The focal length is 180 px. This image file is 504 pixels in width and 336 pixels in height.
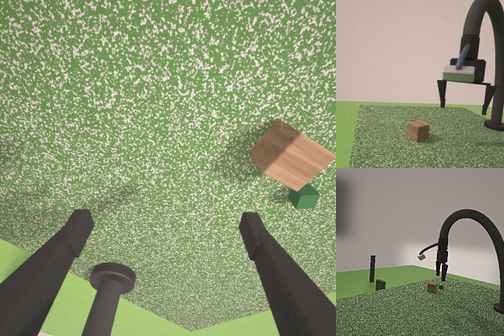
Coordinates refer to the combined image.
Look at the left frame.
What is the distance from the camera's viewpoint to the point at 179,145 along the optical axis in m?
0.22

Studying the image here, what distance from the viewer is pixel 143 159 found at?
0.23 metres

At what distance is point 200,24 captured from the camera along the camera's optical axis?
0.16 m

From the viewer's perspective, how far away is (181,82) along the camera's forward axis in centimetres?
18.4

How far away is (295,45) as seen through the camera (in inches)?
6.38

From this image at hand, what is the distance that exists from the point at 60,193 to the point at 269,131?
28.6cm

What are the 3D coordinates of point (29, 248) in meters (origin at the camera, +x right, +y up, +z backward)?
(-0.253, -0.148, -0.345)

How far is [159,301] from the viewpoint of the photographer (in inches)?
16.92

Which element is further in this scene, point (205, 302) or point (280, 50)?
point (205, 302)

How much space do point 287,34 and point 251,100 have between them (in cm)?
5.7

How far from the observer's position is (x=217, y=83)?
0.599ft

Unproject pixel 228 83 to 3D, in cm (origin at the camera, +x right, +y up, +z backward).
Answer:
(6.1, 8.3, -18.1)

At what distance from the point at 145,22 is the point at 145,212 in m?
0.23

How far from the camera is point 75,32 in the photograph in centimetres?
17.1

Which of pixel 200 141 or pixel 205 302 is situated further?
pixel 205 302

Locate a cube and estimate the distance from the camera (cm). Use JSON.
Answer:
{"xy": [289, 155], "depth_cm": 16.5}

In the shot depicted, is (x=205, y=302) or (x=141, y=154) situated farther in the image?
(x=205, y=302)

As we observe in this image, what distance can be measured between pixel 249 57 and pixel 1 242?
260.0 cm
